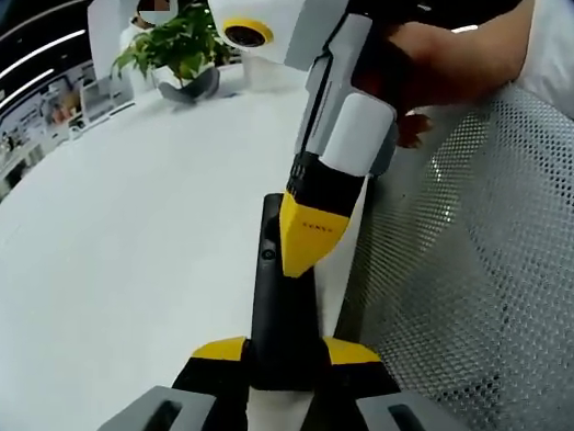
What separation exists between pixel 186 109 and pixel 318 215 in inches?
21.46

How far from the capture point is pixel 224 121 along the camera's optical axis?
39.8cm

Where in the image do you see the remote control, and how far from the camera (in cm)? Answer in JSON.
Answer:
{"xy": [278, 308], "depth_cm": 12.4}

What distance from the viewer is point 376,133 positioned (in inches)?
3.12

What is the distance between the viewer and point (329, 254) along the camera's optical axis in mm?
171

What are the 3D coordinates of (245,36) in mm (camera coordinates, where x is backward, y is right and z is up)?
(-100, -23, 101)

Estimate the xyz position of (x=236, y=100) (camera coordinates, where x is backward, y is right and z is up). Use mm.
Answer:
(-508, -124, 282)

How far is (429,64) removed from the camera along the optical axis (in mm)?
80

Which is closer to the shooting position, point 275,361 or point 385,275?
point 275,361

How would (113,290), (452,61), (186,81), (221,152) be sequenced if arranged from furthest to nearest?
(186,81)
(221,152)
(113,290)
(452,61)

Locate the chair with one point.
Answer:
(495, 270)

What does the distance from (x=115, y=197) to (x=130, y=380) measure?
0.766ft

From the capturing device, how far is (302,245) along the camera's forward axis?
0.113 metres

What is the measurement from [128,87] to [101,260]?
9.503 feet

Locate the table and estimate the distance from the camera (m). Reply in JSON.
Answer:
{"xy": [123, 248], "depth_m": 0.182}

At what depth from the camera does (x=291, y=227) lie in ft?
0.353

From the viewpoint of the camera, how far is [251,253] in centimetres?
17.6

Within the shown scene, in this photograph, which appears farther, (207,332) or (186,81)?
(186,81)

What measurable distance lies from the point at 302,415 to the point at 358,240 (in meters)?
0.150

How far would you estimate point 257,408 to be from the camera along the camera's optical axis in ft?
0.308
